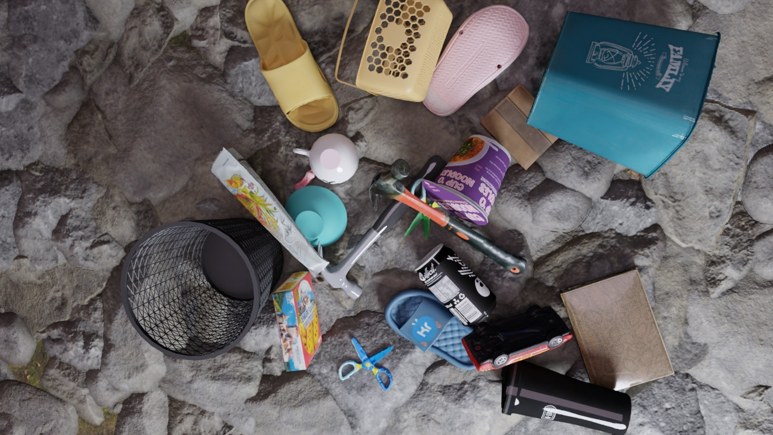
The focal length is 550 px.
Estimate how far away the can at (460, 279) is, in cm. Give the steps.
Edges: (426, 255), (487, 317)
Physical size ≈ 15.8 cm
Size in pixels = √((487 - 426)² + (317 - 255)²) = 87 px
Depth = focal length × physical size / size in pixels = 550 × 15.8 / 87 = 99.9 cm
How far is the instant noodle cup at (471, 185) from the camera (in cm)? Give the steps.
Edges: (485, 136), (453, 213)
Physical size ≈ 14.5 cm
Size in pixels = √((485 - 453)² + (213 - 136)²) = 83 px
Depth = focal length × physical size / size in pixels = 550 × 14.5 / 83 = 96.1 cm
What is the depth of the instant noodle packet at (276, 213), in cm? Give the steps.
Edges: (218, 154), (322, 270)
Physical size ≈ 28.0 cm
Size in pixels = √((322 - 218)² + (270 - 154)²) = 156 px
Depth = focal length × physical size / size in pixels = 550 × 28.0 / 156 = 98.7 cm
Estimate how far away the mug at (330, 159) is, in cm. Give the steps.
Edges: (293, 151), (357, 151)
Physical size ≈ 11.7 cm
Size in pixels = 357 - 293 = 64 px
Depth = focal length × physical size / size in pixels = 550 × 11.7 / 64 = 100.5 cm
